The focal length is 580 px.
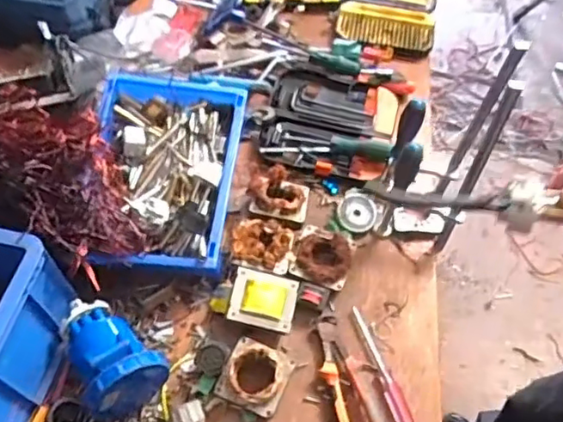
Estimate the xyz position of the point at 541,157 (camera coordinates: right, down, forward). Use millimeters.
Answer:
(879, -177, 1913)

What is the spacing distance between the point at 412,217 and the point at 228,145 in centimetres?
30.8

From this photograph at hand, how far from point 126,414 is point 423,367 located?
0.402 metres

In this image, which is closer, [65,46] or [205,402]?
[205,402]

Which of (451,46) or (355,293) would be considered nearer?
(355,293)

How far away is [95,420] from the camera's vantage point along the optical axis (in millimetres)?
720

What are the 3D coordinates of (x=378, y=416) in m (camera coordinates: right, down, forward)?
(0.128, 0.269, 0.737)

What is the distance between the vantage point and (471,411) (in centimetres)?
145.0

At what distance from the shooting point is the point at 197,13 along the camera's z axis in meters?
1.134

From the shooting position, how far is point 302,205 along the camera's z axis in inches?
33.92

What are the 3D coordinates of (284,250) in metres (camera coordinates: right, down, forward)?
(0.005, 0.057, 0.820)

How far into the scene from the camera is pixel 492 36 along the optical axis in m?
2.398

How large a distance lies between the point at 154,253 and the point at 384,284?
335 millimetres

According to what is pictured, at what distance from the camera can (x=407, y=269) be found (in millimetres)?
868

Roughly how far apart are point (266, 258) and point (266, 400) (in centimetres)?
20.1

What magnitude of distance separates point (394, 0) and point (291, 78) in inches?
12.88

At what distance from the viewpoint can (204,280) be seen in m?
0.848

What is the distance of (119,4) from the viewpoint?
1.098 meters

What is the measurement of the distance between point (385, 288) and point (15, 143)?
1.736ft

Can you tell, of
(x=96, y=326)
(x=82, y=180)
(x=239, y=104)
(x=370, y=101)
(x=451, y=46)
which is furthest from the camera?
(x=451, y=46)

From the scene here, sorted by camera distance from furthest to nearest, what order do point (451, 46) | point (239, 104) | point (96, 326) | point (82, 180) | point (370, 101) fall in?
point (451, 46) → point (370, 101) → point (239, 104) → point (82, 180) → point (96, 326)

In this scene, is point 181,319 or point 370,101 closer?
point 181,319

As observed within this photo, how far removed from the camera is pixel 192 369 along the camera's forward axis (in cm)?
77.4
